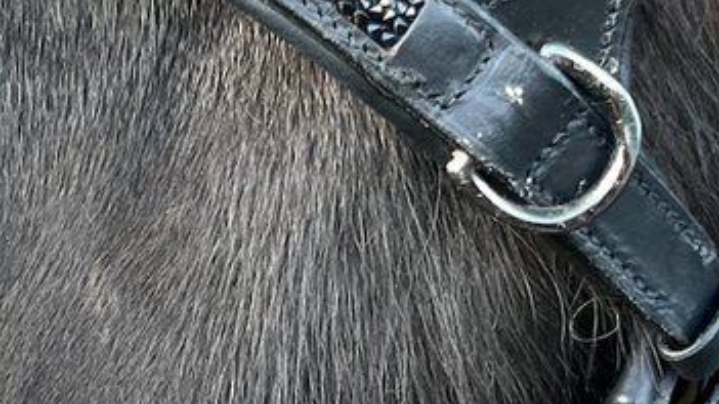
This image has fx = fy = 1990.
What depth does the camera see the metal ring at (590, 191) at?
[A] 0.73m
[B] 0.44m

B

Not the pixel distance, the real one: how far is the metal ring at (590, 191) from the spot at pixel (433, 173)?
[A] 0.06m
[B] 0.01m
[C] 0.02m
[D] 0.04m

D

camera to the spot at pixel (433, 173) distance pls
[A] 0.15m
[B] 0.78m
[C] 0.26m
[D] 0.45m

D

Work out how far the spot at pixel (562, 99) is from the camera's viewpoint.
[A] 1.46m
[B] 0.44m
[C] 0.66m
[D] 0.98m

B

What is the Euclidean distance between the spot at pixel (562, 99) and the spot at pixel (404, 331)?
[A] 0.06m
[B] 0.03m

A

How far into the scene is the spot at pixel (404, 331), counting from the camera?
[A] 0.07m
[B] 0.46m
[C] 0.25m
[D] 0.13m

B

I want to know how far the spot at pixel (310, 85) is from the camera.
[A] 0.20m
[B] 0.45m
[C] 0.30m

B

